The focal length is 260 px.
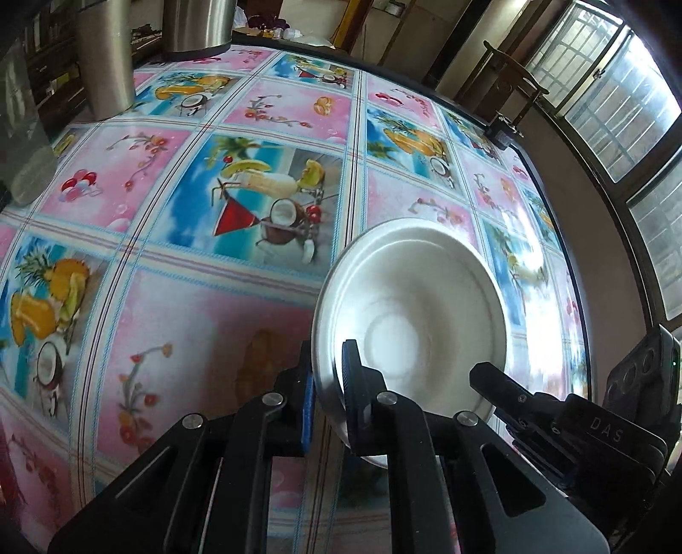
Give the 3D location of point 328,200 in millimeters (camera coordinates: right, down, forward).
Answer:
(0, -61, 197)

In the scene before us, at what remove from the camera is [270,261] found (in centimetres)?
16.4

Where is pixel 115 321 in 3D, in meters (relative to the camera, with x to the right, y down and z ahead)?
(-0.129, 0.026, 0.120)

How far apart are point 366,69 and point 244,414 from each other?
54.1cm

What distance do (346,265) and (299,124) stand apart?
0.197 meters

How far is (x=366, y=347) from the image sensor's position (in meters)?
0.143

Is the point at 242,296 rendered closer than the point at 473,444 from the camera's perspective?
No

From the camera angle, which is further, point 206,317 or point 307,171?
point 307,171

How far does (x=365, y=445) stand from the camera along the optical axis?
0.065 metres

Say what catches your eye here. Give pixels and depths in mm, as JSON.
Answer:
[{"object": "white round foam bowl", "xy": [420, 315], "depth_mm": 154}]

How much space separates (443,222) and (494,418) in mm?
183

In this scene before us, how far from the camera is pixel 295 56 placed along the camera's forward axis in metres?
0.329

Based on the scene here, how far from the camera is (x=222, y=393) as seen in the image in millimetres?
126

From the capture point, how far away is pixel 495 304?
140 millimetres

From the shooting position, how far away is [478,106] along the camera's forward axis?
1081 mm

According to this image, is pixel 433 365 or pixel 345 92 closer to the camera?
pixel 433 365

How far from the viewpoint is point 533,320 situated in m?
0.221

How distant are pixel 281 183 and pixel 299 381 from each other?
0.155 meters
